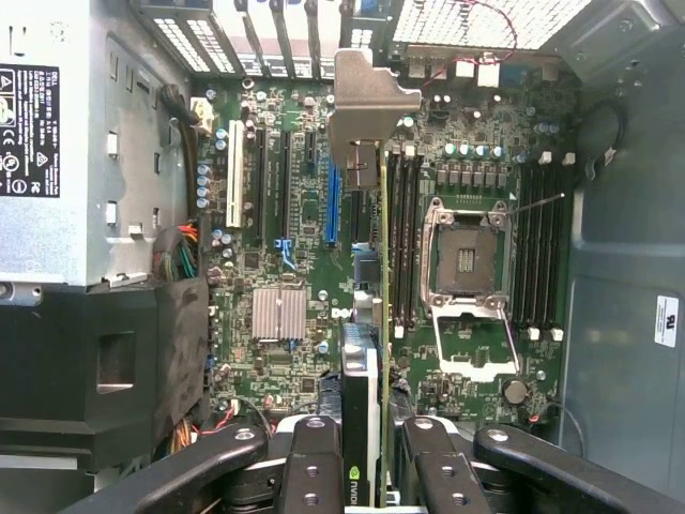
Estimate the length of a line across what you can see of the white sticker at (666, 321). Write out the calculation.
Real size ≈ 3.0 cm
Edge pixels: (665, 344), (668, 295)
Size in the image = √((668 − 665)² + (344 − 295)²) = 49 px
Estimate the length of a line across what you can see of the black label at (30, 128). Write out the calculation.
Real size ≈ 6.4 cm
Edge pixels: (30, 65), (30, 196)
Size in the image = 196 − 65 = 131 px
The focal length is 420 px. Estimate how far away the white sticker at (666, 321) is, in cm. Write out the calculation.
Depth = focal length × real size / size in the image = 420 × 3.0 / 49 = 25.7 cm
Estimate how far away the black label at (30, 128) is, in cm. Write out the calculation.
Depth = focal length × real size / size in the image = 420 × 6.4 / 131 = 20.5 cm
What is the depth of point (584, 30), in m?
0.274
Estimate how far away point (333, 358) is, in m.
0.365
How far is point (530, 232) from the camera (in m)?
0.362
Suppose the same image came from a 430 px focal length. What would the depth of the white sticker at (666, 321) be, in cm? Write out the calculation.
Depth = focal length × real size / size in the image = 430 × 3.0 / 49 = 26.3 cm
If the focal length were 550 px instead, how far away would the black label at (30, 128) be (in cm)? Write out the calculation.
Depth = focal length × real size / size in the image = 550 × 6.4 / 131 = 26.9 cm
